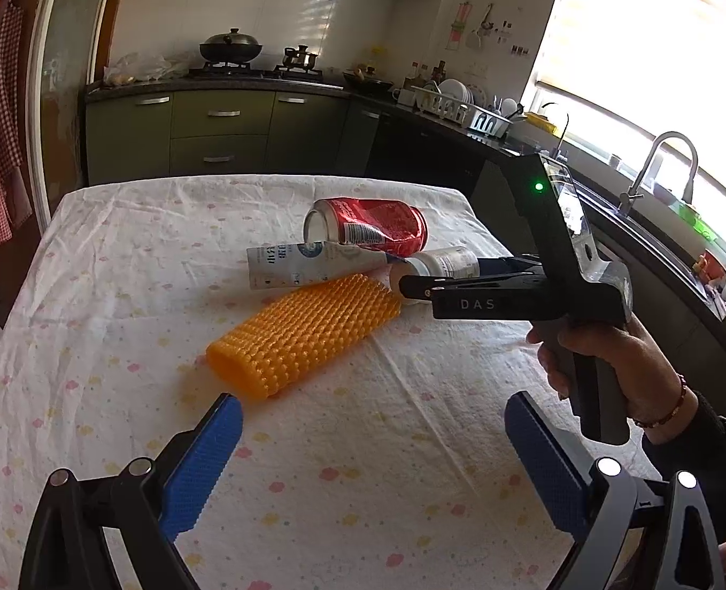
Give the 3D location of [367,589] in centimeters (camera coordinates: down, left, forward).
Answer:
(14.2, -0.1, 11.2)

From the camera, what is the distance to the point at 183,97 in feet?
3.42

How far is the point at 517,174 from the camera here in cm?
17.3

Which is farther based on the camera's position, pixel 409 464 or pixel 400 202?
pixel 400 202

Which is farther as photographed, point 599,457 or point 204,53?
point 204,53

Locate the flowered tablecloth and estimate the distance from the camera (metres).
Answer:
[105,277], 0.224 metres

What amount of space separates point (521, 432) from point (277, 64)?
202.5cm

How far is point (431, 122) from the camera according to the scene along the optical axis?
3.609ft

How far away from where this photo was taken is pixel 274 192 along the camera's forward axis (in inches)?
15.31

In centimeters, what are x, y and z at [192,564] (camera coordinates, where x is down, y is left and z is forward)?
(12.6, 8.2, 10.0)

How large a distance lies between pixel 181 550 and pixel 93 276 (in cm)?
23.7

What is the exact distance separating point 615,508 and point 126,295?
0.30m

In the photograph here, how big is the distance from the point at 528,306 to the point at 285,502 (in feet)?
0.56

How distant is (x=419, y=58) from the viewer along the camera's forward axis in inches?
61.61

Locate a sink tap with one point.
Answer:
(645, 169)

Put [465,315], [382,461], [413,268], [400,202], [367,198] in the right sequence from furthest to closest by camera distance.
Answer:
[367,198], [400,202], [413,268], [465,315], [382,461]

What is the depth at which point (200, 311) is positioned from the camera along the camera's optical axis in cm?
22.8

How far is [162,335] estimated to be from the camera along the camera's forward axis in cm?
20.1

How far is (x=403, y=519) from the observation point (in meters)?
0.15
